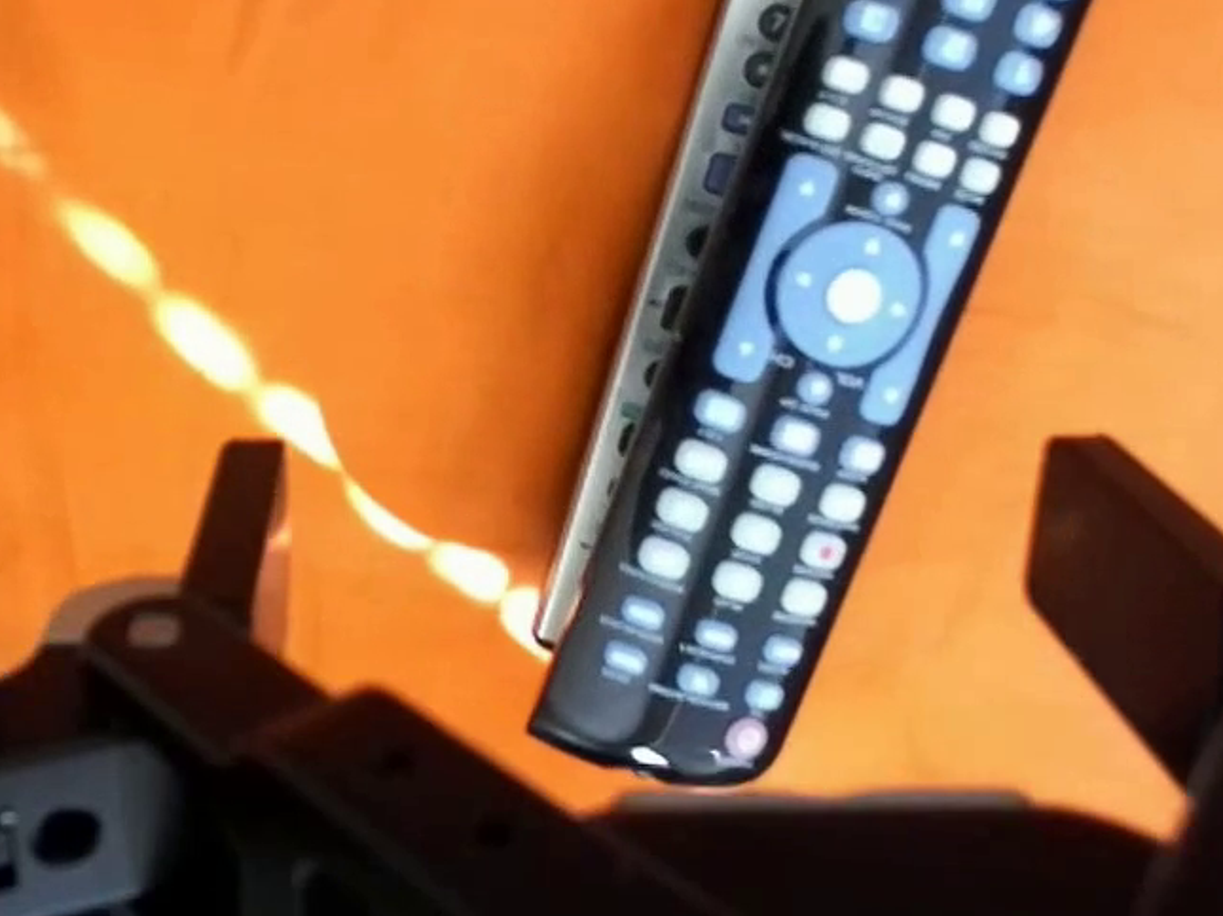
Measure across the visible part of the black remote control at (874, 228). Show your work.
Physical span ≈ 4.4 cm
Opposite edges: (740, 178), (976, 267)
Span in the image = √((976 − 740)² + (267 − 178)²) = 252 px
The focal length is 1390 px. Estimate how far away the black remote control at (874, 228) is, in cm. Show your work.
Distance = focal length × physical span / span in the image = 1390 × 4.4 / 252 = 24.3 cm
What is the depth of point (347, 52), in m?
0.27
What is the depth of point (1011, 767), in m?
0.33
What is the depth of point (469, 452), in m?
0.29
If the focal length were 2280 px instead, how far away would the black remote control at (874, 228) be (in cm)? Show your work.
Distance = focal length × physical span / span in the image = 2280 × 4.4 / 252 = 39.8 cm
